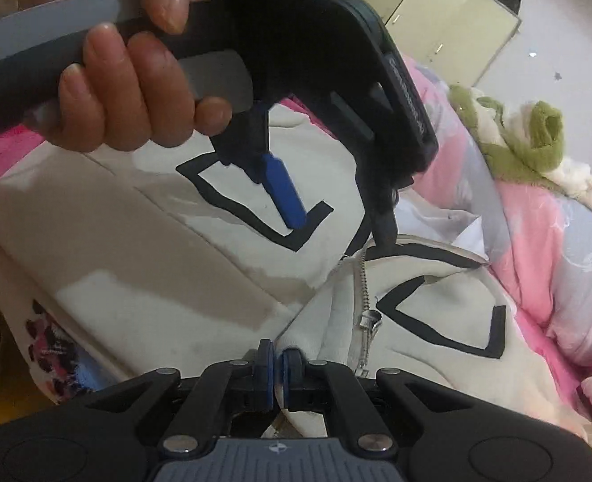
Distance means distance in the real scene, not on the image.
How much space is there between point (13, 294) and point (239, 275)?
0.15m

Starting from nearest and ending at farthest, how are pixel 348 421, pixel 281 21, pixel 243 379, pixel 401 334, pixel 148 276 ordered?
pixel 348 421, pixel 243 379, pixel 281 21, pixel 148 276, pixel 401 334

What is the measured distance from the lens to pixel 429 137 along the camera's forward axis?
0.429 feet

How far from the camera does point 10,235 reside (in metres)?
0.15

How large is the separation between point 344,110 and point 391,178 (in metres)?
0.04

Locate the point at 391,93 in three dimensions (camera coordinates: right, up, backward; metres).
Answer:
(0.038, 0.058, -0.120)

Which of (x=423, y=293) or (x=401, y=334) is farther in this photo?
(x=423, y=293)

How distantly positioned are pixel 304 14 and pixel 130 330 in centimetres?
16.5

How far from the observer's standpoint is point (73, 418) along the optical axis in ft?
0.19

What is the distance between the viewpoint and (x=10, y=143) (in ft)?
0.61

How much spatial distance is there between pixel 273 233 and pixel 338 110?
0.13m

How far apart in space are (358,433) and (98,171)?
0.23 m

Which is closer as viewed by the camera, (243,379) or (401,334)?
(243,379)

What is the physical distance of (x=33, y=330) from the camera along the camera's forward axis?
0.497 feet

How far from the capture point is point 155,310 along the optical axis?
0.534 feet

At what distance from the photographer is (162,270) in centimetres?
17.9

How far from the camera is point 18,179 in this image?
0.547 feet

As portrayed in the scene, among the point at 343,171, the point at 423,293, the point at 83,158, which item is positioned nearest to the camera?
the point at 83,158

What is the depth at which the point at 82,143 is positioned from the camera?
104mm

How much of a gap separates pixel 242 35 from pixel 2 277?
19.5 cm

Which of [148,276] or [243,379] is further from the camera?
[148,276]

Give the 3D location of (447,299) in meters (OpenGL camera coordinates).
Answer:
(0.146, -0.053, -0.298)

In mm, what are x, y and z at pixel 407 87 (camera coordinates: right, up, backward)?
(45, 62, -121)
